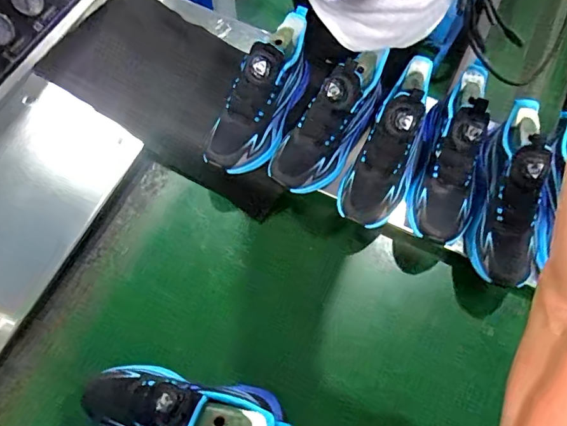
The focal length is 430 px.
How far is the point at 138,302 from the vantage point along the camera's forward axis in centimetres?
63.3

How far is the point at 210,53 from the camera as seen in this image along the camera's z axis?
743 millimetres

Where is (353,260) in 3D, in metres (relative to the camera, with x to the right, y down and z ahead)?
(0.106, 0.071, 0.657)

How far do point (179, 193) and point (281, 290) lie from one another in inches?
8.61

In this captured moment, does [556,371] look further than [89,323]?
No

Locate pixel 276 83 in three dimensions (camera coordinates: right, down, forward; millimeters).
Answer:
(-9, -182, 606)

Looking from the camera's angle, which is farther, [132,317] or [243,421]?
[132,317]

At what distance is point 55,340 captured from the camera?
1.974 feet

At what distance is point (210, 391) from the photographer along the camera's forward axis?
0.483 m

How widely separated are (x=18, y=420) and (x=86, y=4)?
74.7cm

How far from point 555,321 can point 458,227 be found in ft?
0.880

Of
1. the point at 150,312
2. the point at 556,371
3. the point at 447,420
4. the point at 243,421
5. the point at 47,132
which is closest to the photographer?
the point at 556,371

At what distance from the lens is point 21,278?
0.599 metres

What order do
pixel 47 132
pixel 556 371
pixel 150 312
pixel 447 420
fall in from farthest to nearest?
pixel 47 132, pixel 150 312, pixel 447 420, pixel 556 371

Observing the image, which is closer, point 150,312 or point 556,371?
point 556,371

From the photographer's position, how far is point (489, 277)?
572 millimetres

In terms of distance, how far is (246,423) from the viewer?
0.471 meters

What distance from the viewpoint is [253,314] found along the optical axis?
2.068 ft

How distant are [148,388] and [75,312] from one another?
17.8 centimetres

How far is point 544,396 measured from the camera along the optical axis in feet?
1.071

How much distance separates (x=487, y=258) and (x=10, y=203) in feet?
2.239

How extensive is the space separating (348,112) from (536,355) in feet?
1.231

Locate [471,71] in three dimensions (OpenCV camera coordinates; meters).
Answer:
(0.262, -0.197, 0.597)
